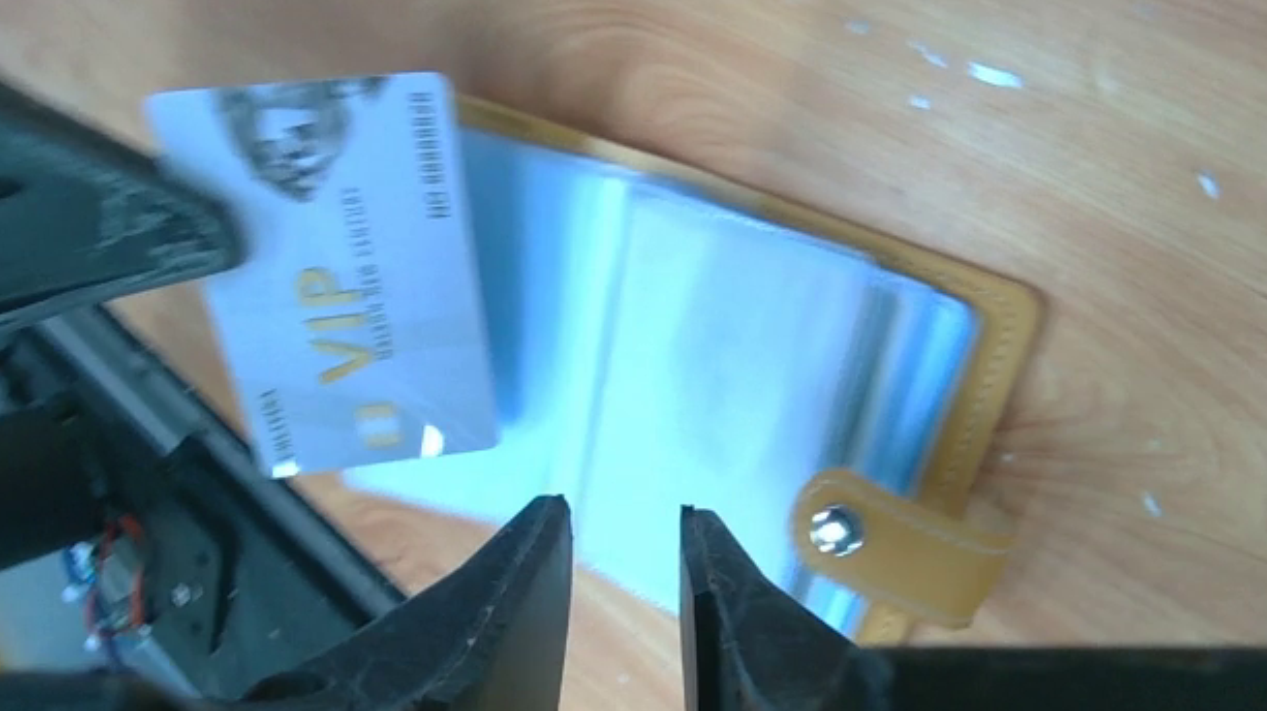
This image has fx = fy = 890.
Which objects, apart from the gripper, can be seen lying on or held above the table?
A card and a card holder
Give me the longest visible dimension of the silver-grey card @ (337,275). (Unit: cm)
8.2 cm
Ignore everything else; how wide is the silver-grey card @ (337,275)? (Unit: cm)
5.3 cm
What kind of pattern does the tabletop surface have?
Wood grain
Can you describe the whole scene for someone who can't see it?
A pale card with gold lettering is held by a dark gripper at the left, above an open holder with clear plastic sleeves and a tan, stitched border. The holder has a strap with a shiny metal snap and rests on a wooden-looking surface. Two dark gripper fingers reach in from the bottom edge.
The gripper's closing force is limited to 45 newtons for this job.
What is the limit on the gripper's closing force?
45 newtons
